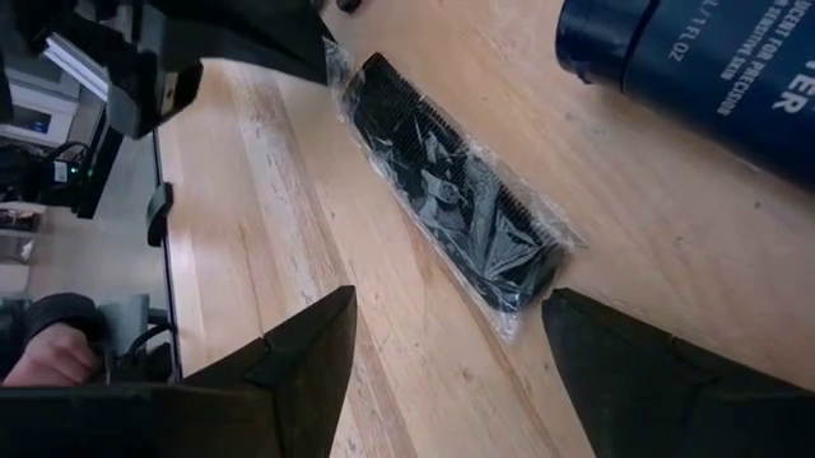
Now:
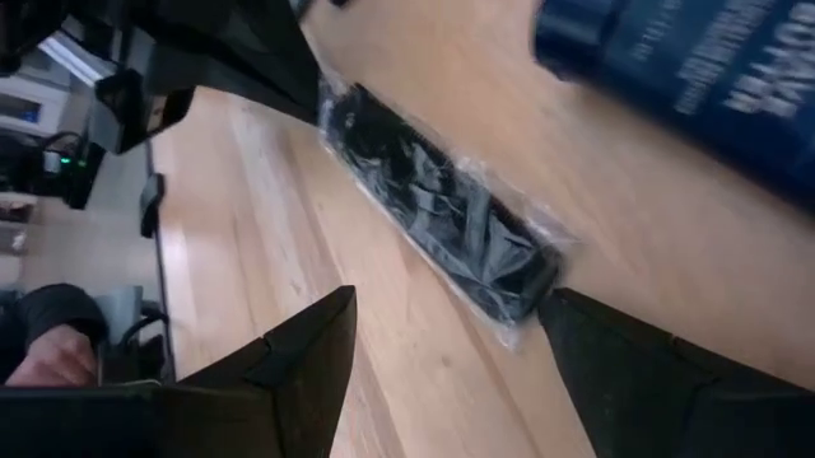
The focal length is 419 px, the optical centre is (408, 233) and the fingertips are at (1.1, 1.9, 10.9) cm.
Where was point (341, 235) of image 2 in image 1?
[354, 243]
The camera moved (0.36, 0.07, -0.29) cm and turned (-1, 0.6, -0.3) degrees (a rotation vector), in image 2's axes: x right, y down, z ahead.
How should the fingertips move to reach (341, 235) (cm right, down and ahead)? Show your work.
Match in image 1: (354, 243)
Lens distortion: small
Without the rotation = (354, 243) rotated by (1, -0.6, 0.3) degrees = (350, 235)
Parallax in x = 350 − 341 = 9 px, too small to triangulate
Depth by eye ≈ 17.5 cm
Right of the camera = (x − centre x) × depth ÷ focal length = (341 − 408) × 17.5 ÷ 419 = -2.8 cm
Down from the camera = (y − centre y) × depth ÷ focal length = (235 − 233) × 17.5 ÷ 419 = 0.1 cm
From the fingertips = (right, down, depth) − fingertips = (-2.8, 0.1, 17.5) − (1.1, 1.9, 10.9) = (-3.9, -1.8, 6.6) cm
Would closing now pinch that exact spot? no
